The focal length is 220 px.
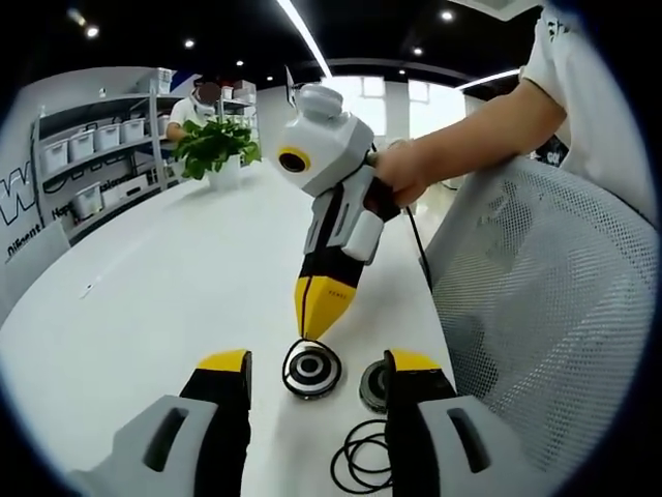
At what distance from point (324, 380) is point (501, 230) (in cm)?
22.4

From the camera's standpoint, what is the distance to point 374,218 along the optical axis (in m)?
0.142

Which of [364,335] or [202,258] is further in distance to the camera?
[202,258]

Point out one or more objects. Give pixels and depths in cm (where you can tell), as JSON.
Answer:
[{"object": "plant", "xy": [212, 145], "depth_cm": 64.4}, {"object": "metal wheel", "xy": [312, 371], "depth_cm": 14.1}, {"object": "mesh chair", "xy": [538, 291]}]

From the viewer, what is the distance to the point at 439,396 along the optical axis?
6.2cm

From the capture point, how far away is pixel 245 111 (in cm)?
365.0

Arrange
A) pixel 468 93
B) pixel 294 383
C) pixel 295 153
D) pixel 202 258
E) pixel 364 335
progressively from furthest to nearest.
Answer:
pixel 468 93 > pixel 202 258 > pixel 364 335 > pixel 295 153 > pixel 294 383

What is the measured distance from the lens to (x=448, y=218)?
0.879 feet

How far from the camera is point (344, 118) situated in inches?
5.75

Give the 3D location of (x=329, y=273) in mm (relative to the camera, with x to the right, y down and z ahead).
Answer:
(2, 14, 142)

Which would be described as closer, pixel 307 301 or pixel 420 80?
pixel 307 301

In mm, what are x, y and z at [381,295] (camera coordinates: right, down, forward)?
(62, 48, 237)

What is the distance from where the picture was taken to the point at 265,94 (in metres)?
4.320

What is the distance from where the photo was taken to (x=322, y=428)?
0.116 meters

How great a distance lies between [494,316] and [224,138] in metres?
0.859

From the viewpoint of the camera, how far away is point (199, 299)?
234 mm

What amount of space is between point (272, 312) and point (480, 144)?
29.3 centimetres

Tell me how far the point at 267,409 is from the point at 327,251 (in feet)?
0.421
